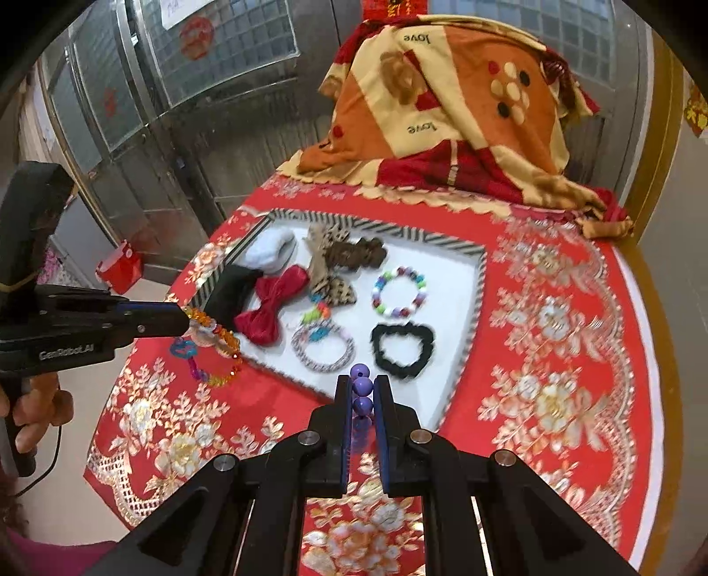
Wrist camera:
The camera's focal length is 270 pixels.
Putting the black scrunchie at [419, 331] into the spot the red bow currently occupies means moving it which way in the image, right or left?
left
Which side of the black scrunchie, left or right as the camera sees it, would you poke so that it slides farther from the red bow?
left
